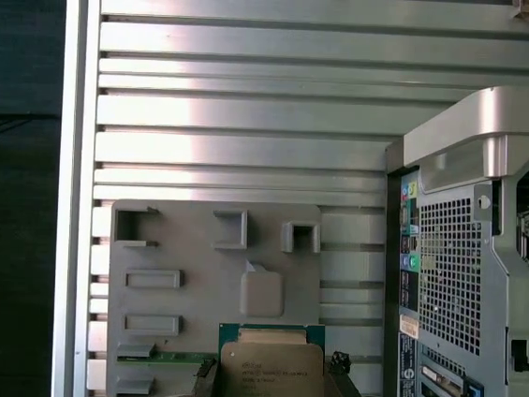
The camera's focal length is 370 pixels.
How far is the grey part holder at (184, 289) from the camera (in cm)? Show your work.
Physical span ≈ 21.7 cm
Edge pixels: (109, 300), (319, 305)
Span in the image = √((319 - 109)² + (305 - 300)²) = 210 px
Depth = focal length · physical span / span in the image = 370 · 21.7 / 210 = 38.2 cm
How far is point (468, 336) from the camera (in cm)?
26.4
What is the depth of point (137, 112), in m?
0.393
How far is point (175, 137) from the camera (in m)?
0.394
